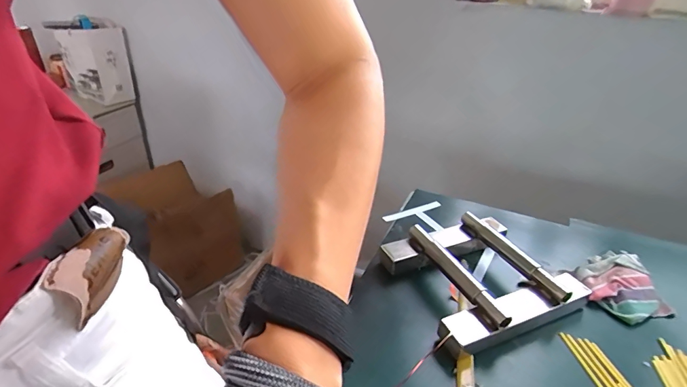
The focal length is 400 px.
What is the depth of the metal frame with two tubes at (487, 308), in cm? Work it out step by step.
Opposite edges: (380, 248), (589, 293)
True size ≈ 27.7 cm
Apparent size = √((589 − 380)² + (293 − 248)²) = 214 px
Distance from the camera = focal length × true size / apparent size = 400 × 27.7 / 214 = 51.8 cm
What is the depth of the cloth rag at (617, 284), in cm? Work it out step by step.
Opposite edges: (571, 273), (675, 314)
True size ≈ 14.4 cm
Apparent size = √((675 − 571)² + (314 − 273)²) = 112 px
Distance from the camera = focal length × true size / apparent size = 400 × 14.4 / 112 = 51.4 cm
